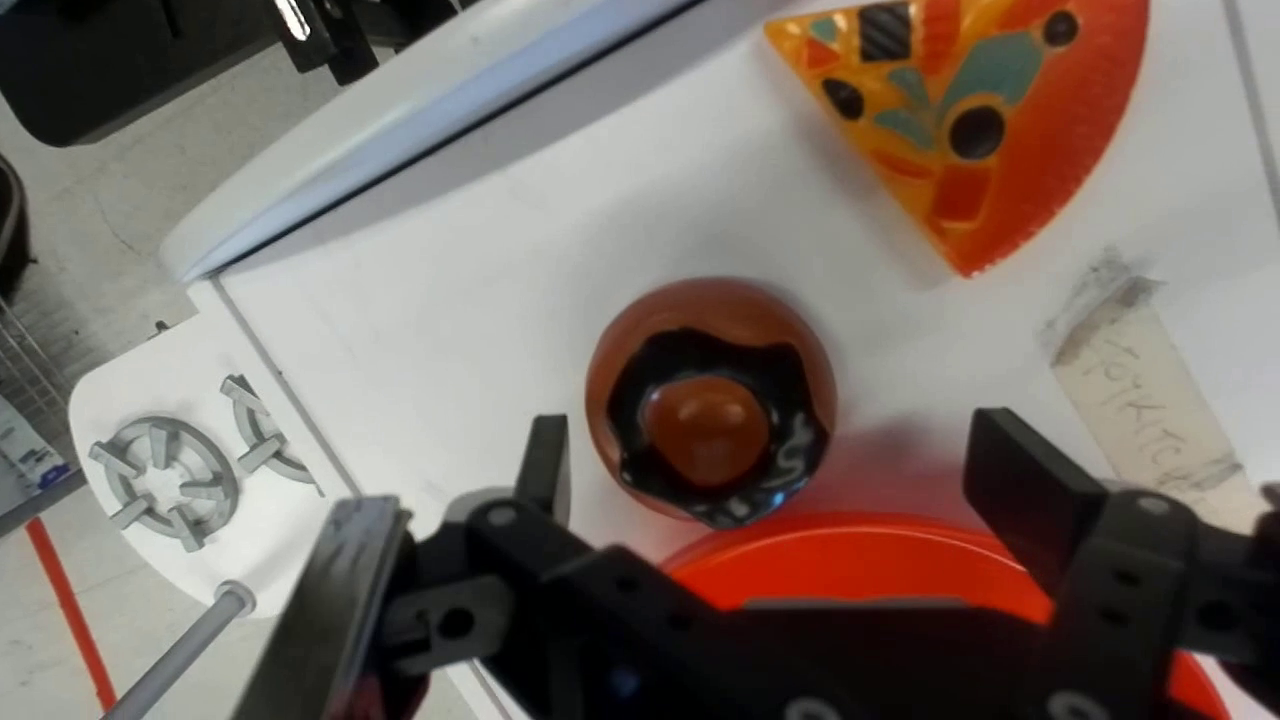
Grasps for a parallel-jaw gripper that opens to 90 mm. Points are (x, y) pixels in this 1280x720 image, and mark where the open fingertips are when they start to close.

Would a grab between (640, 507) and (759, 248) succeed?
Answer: Yes

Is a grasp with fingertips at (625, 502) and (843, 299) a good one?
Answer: Yes

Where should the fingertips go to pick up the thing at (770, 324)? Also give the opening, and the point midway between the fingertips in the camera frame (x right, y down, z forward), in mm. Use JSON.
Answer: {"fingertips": [[551, 369], [881, 419]], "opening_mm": 84, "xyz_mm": [19, 9, 186]}

